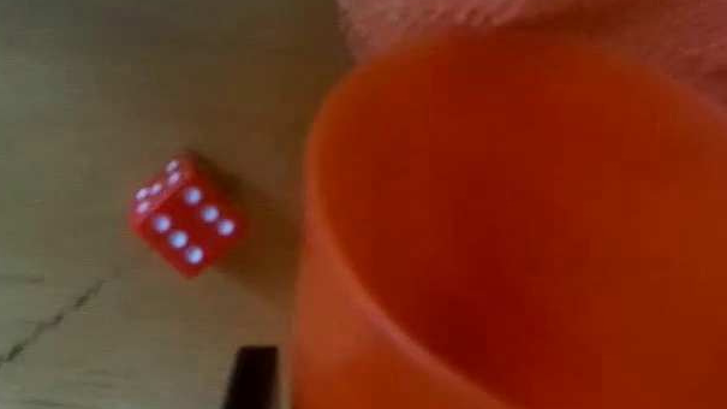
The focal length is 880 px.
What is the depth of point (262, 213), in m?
0.170
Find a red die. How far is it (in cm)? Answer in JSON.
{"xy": [185, 221], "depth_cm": 15.1}
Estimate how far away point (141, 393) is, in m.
0.180
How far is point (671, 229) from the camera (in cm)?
14.6
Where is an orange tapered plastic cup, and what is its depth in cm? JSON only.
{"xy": [580, 197], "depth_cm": 14.8}
